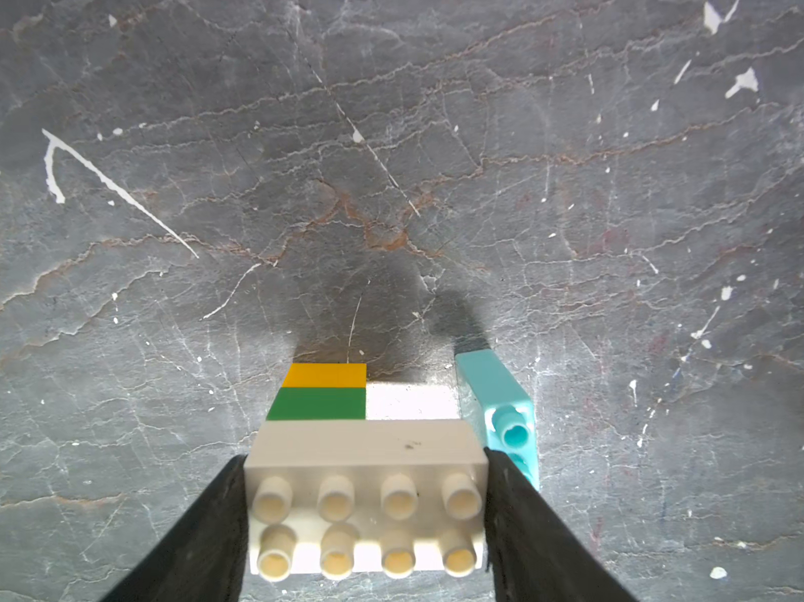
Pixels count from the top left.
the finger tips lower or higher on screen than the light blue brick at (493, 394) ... lower
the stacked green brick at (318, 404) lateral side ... left
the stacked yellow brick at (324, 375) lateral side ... left
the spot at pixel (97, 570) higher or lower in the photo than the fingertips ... lower
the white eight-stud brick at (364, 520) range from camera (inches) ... 3
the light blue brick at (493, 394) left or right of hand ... right
